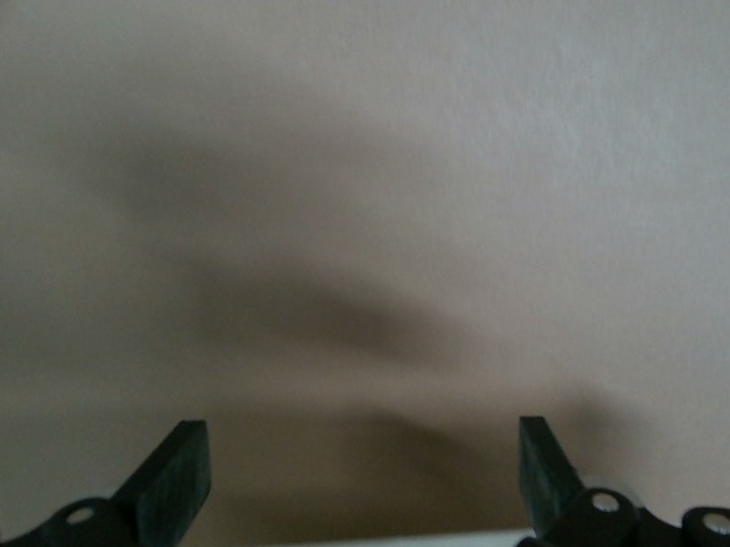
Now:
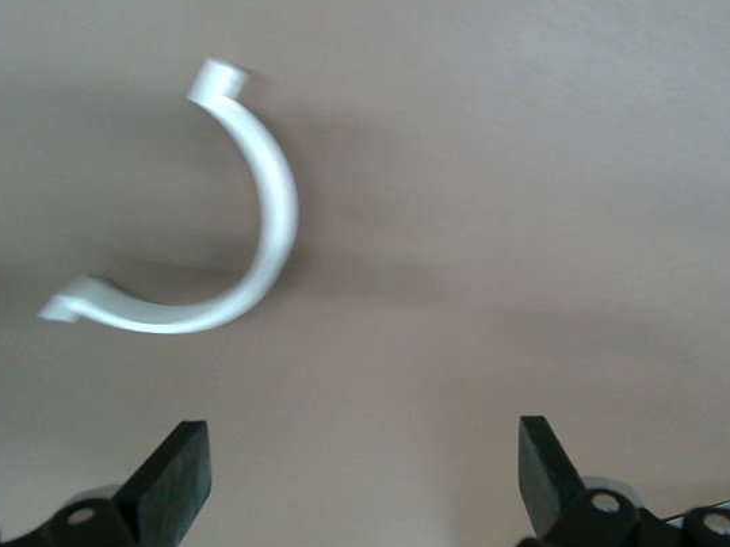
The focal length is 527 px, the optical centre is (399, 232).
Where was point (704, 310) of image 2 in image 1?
[630, 318]
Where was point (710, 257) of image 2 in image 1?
[663, 230]
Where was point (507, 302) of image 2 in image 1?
[315, 199]
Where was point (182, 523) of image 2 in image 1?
on the gripper
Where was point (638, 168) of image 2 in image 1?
[592, 31]
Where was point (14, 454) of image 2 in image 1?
out of view
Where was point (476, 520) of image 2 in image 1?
out of view
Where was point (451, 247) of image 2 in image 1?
[244, 65]
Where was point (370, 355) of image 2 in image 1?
[60, 221]
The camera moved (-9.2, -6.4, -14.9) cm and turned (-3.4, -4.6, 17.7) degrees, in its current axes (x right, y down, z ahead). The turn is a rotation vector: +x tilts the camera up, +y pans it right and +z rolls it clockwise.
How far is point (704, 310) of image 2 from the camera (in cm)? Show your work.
Same point in image 1: (630, 318)
Lens distortion: small
Corrected for the turn = (630, 318) rotated by (3.4, 4.6, -17.7) degrees = (692, 206)
Shift in y = 206 - 310 = -104 px
Pixels from centre = 206 - 232 = -26 px
Depth = (focal length * move down - pixels from centre * move ahead) / shift = (527 * (-6.4) - (-26) * (-14.9)) / (-104) = (-3372.8 - 387.4) / (-104) = -3760.2 / (-104) = 36.2 cm
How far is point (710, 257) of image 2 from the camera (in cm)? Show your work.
Same point in image 1: (663, 230)
Lens distortion: small
Corrected for the turn = (663, 230) rotated by (3.4, 4.6, -17.7) degrees = (701, 107)
Shift in y = 107 - 257 = -150 px
Pixels from centre = 107 - 232 = -125 px
Depth = (focal length * move down - pixels from centre * move ahead) / shift = (527 * (-6.4) - (-125) * (-14.9)) / (-150) = (-3372.8 - 1862.5) / (-150) = -5235.3 / (-150) = 34.9 cm
